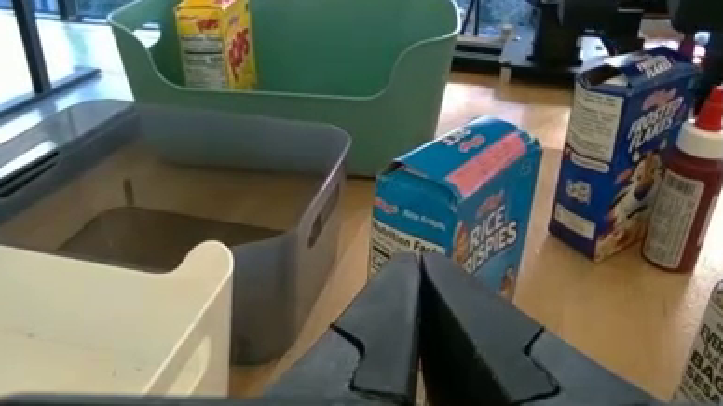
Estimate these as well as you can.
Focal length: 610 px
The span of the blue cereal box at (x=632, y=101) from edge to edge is 6 cm.
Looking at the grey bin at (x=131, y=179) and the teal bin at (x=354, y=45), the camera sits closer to the grey bin.
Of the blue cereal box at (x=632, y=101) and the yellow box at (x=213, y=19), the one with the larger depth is the yellow box.
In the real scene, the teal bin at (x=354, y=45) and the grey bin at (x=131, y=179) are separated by 26 cm, point to point.
